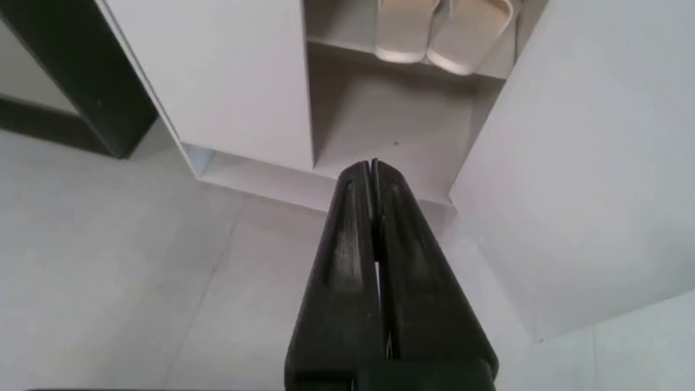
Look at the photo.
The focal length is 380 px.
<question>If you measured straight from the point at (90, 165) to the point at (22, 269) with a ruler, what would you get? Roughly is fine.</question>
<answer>around 28 cm</answer>
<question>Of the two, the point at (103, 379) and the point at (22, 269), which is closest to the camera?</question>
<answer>the point at (103, 379)</answer>
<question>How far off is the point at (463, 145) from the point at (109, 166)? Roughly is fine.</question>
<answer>around 86 cm</answer>
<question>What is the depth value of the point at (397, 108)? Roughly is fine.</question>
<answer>around 85 cm</answer>
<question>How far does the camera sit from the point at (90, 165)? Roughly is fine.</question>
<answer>around 96 cm</answer>
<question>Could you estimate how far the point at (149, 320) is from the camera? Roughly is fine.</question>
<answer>around 78 cm</answer>
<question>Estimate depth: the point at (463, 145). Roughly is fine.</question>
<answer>around 80 cm</answer>
